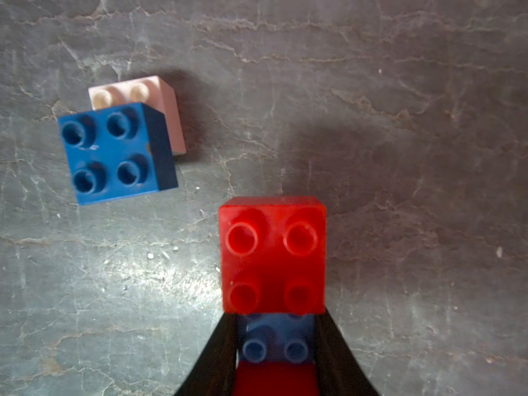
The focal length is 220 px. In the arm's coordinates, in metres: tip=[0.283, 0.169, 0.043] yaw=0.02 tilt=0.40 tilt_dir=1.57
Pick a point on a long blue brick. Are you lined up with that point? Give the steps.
Long blue brick: at (276, 343)
Where the gripper would land: (271, 321)
Gap right in the picture ≈ 0.001 m
Gap up in the picture ≈ 0.001 m
Picture right, in the arm's axes = (cos(yaw), sin(yaw)) = (cos(0.02), sin(0.02)) = (1.000, 0.020)
Picture up, in the arm's axes = (-sin(yaw), cos(yaw)) = (-0.020, 1.000)
Move = gap right × picture right + gap up × picture up = 0.001 × (1.000, 0.020) + 0.001 × (-0.020, 1.000) = (0.001, 0.001) m
New position = tip + move = (0.283, 0.169) + (0.001, 0.001) = (0.284, 0.170) m
Distance to move = √(0.001² + 0.001²) = 0.001 m
Lined up (within 0.02 m)? 0.001 < 0.02, so yes
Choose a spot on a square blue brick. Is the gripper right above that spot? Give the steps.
Square blue brick: at (115, 154)
Where the gripper would land: (271, 321)
Gap right in the picture ≈ -0.059 m
Gap up in the picture ≈ 0.065 m
Picture right, in the arm's axes = (cos(yaw), sin(yaw)) = (cos(0.02), sin(0.02)) = (1.000, 0.020)
Picture up, in the arm's axes = (-sin(yaw), cos(yaw)) = (-0.020, 1.000)
Move = gap right × picture right + gap up × picture up = -0.059 × (1.000, 0.020) + 0.065 × (-0.020, 1.000) = (-0.060, 0.064) m
New position = tip + move = (0.283, 0.169) + (-0.060, 0.064) = (0.223, 0.233) m
Distance to move = √((-0.060)² + 0.064²) = 0.088 m
Lined up (within 0.02 m)? 0.088 ≥ 0.02, so no
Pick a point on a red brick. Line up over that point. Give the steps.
Red brick: at (273, 254)
Where the gripper would land: (271, 321)
Gap right in the picture ≈ 0.000 m
Gap up in the picture ≈ 0.036 m
Picture right, in the arm's axes = (cos(yaw), sin(yaw)) = (cos(0.02), sin(0.02)) = (1.000, 0.020)
Picture up, in the arm's axes = (-sin(yaw), cos(yaw)) = (-0.020, 1.000)
Move = gap right × picture right + gap up × picture up = 0.000 × (1.000, 0.020) + 0.036 × (-0.020, 1.000) = (-0.001, 0.036) m
New position = tip + move = (0.283, 0.169) + (-0.001, 0.036) = (0.282, 0.205) m
Distance to move = √((-0.001)² + 0.036²) = 0.036 m
Lined up already (within 0.02 m)? 0.036 ≥ 0.02, so no
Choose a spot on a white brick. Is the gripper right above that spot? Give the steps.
White brick: at (166, 103)
Where the gripper would land: (271, 321)
Gap right in the picture ≈ -0.049 m
Gap up in the picture ≈ 0.090 m
Picture right, in the arm's axes = (cos(yaw), sin(yaw)) = (cos(0.02), sin(0.02)) = (1.000, 0.020)
Picture up, in the arm's axes = (-sin(yaw), cos(yaw)) = (-0.020, 1.000)
Move = gap right × picture right + gap up × picture up = -0.049 × (1.000, 0.020) + 0.090 × (-0.020, 1.000) = (-0.051, 0.089) m
New position = tip + move = (0.283, 0.169) + (-0.051, 0.089) = (0.232, 0.258) m
Distance to move = √((-0.051)² + 0.089²) = 0.103 m
Lined up (within 0.02 m)? 0.103 ≥ 0.02, so no
